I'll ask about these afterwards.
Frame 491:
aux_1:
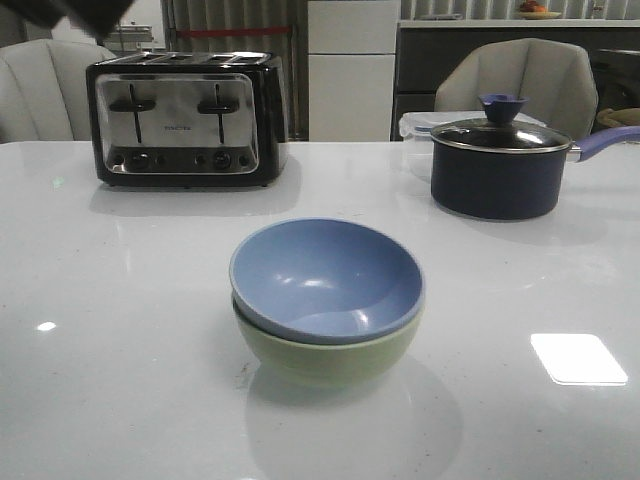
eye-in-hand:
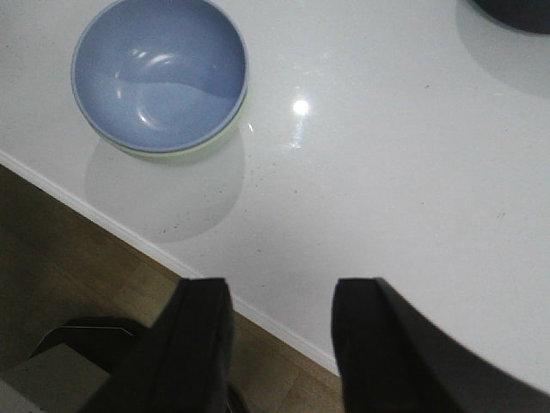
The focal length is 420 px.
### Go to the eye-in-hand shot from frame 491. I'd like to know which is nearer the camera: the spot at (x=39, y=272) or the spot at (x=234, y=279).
the spot at (x=234, y=279)

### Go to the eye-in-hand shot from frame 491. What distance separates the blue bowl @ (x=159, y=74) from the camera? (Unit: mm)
around 381 mm

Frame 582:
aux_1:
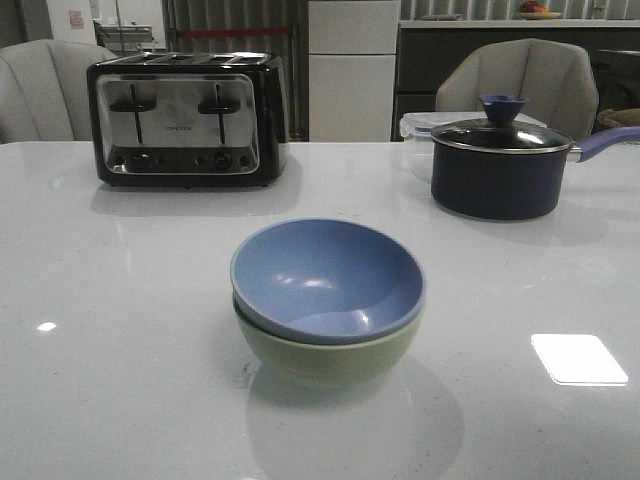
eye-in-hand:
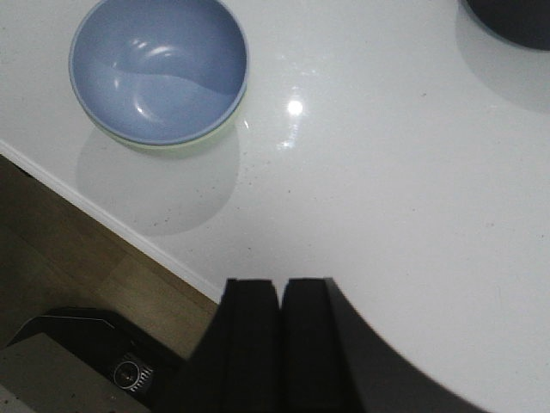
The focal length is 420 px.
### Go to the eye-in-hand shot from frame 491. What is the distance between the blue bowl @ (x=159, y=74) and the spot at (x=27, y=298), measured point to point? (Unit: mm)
around 941 mm

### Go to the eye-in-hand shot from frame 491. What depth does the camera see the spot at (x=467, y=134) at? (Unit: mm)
around 391 mm

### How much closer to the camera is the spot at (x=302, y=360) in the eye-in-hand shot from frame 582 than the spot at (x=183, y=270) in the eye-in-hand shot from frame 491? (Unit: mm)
260 mm

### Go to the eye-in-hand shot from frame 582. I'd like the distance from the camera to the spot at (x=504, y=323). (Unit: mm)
around 340 mm

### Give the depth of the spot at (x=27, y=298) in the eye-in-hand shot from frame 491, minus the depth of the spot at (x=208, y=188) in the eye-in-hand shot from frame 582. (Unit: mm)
713 mm

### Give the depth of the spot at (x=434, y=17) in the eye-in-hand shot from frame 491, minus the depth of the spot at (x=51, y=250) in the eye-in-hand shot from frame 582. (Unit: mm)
-655 mm

